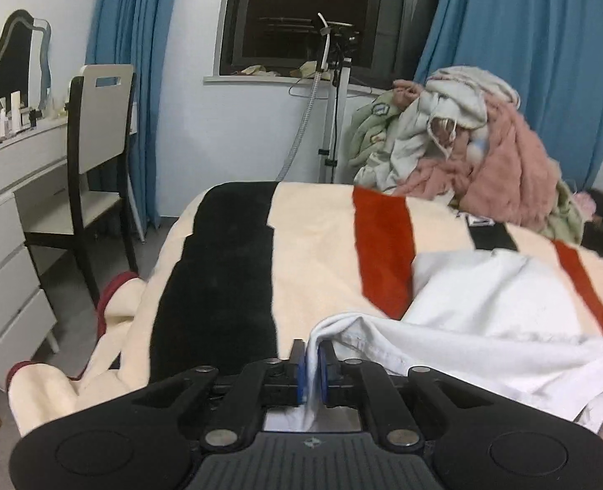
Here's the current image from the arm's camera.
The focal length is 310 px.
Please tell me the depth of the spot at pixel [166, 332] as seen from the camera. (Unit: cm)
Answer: About 23 centimeters
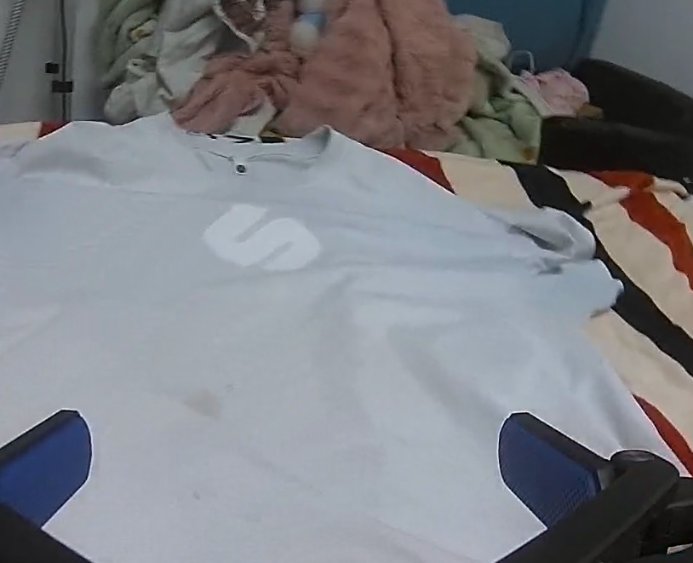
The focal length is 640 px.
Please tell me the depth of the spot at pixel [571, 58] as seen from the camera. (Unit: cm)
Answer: About 213 centimeters
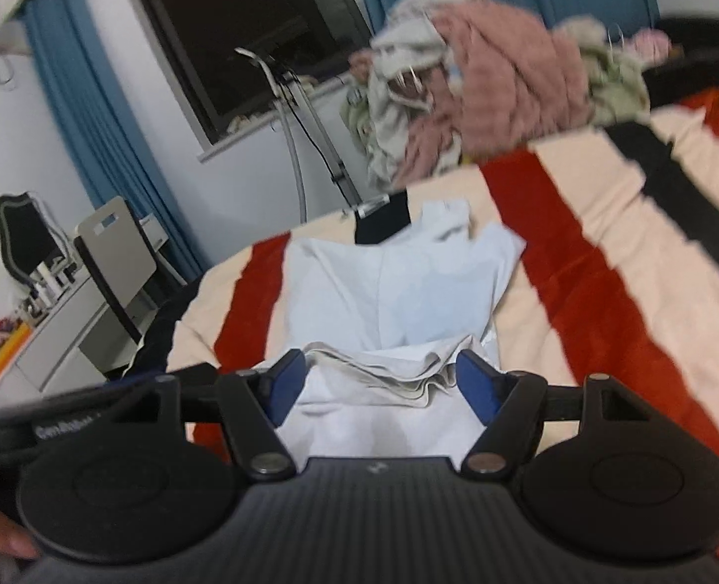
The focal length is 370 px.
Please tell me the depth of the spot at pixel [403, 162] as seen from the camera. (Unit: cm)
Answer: About 111 centimeters
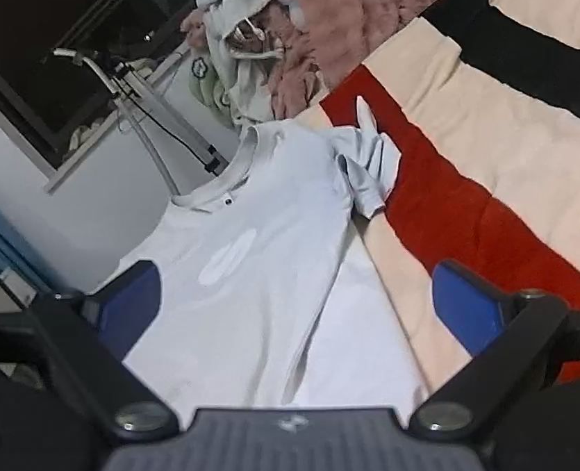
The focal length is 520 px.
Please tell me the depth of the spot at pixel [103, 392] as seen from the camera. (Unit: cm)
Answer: About 7 centimeters
